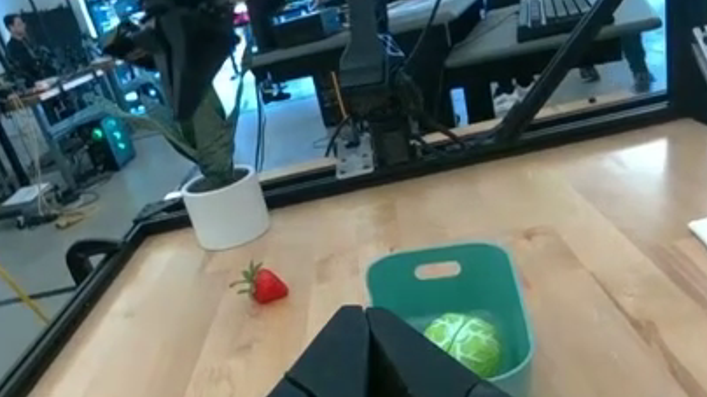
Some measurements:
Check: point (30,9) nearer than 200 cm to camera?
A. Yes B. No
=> B. No
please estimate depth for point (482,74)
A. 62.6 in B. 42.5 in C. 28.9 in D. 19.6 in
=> B. 42.5 in
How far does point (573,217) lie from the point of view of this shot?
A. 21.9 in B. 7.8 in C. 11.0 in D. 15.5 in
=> A. 21.9 in
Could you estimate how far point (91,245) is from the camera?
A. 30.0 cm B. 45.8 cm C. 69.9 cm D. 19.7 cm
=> C. 69.9 cm
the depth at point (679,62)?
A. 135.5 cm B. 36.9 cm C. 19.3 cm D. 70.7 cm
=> D. 70.7 cm
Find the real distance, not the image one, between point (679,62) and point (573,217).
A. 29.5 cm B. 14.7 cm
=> A. 29.5 cm
